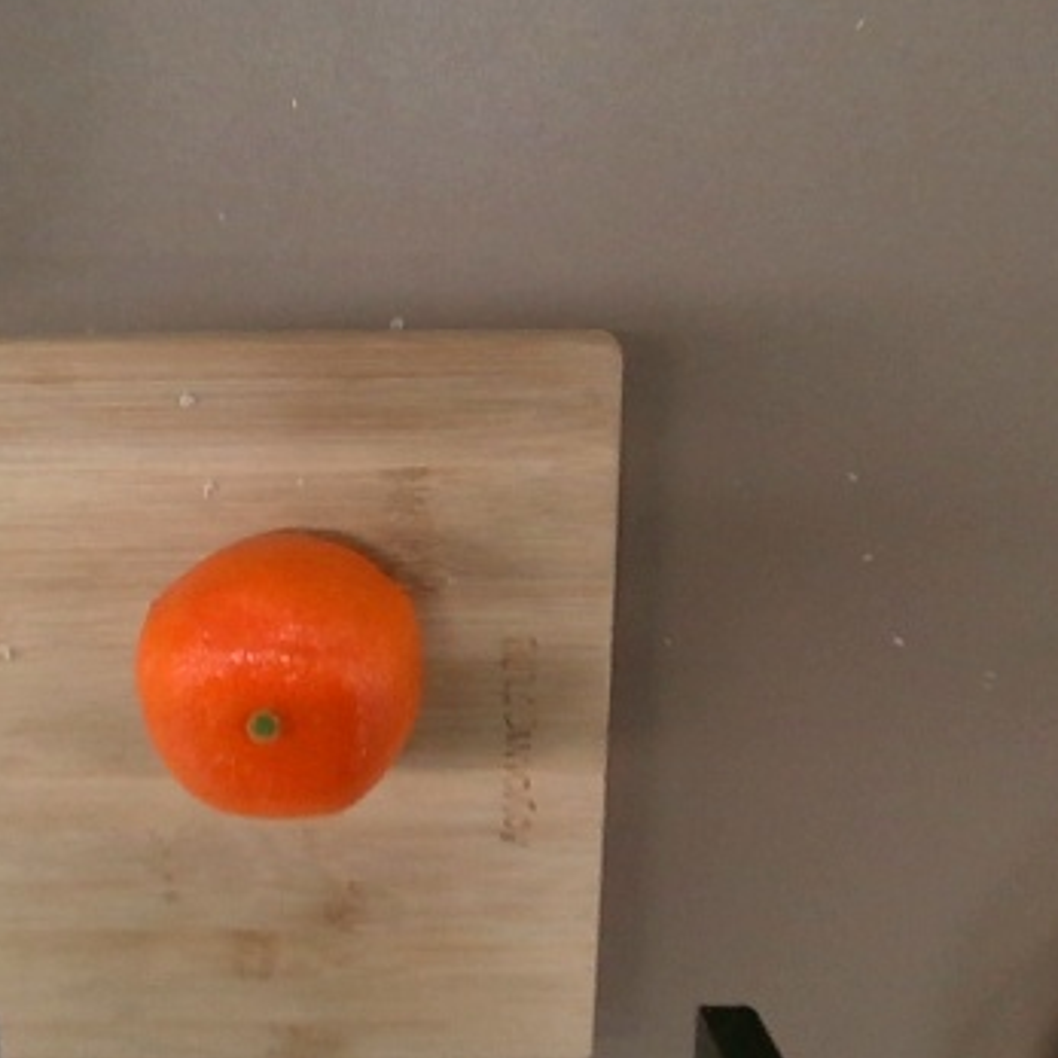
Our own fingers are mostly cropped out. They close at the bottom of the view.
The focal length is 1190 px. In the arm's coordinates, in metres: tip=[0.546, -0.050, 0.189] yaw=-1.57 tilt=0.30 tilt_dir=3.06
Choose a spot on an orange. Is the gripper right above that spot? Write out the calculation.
Orange: pixel (282, 647)
Spot straight below the gripper: (395, 621)
Gap right in the picture ≈ -0.025 m
Gap up in the picture ≈ 0.001 m
Picture right, in the arm's axes = (cos(yaw), sin(yaw)) = (cos(-1.57), sin(-1.57)) = (0.001, -1.000)
Picture up, in the arm's axes = (-sin(yaw), cos(yaw)) = (1.000, 0.001)
Move = gap right × picture right + gap up × picture up = -0.025 × (0.001, -1.000) + 0.001 × (1.000, 0.001) = (0.001, 0.025) m
Goal = tip + move = (0.546, -0.050) + (0.001, 0.025) = (0.547, -0.025) m
Length of the move = √(0.001² + 0.025²) = 0.025 m
Lined up (within 0.02 m)? 0.025 ≥ 0.02, so no
